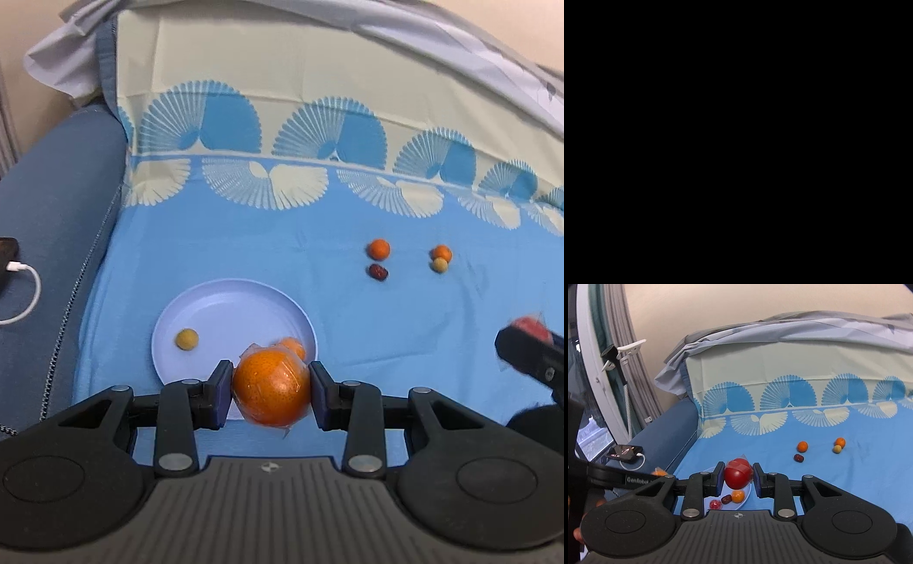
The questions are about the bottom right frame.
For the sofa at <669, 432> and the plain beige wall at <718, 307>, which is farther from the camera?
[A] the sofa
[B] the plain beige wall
B
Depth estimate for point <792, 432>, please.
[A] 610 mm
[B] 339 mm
A
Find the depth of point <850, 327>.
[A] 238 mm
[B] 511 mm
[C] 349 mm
B
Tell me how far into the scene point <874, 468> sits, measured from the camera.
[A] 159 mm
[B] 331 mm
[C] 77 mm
B
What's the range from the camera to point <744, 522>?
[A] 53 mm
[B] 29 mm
A
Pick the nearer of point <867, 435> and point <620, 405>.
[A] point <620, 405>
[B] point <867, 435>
B
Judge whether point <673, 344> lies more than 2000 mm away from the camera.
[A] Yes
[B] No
B
